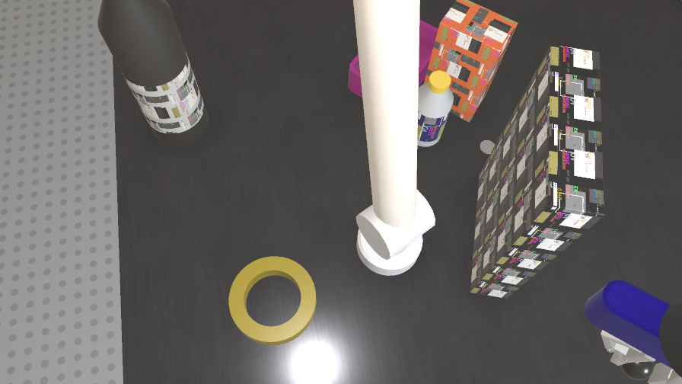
**which of pixel column 428, row 51 and the box at pixel column 470, row 52 does the camera see from farther away**
pixel column 428, row 51

**Answer this for the image: the bottle at pixel column 433, row 107 closer to the camera than pixel column 522, row 158?**
nope

**For my depth test, please say which of the coin at pixel column 486, row 146 and pixel column 621, row 379 is the farther object.**
the coin at pixel column 486, row 146

**The coin at pixel column 486, row 146 from the bottle at pixel column 433, row 107, distance?**
14.2 cm

**Find the depth of pixel column 479, row 179.**
83.0 cm

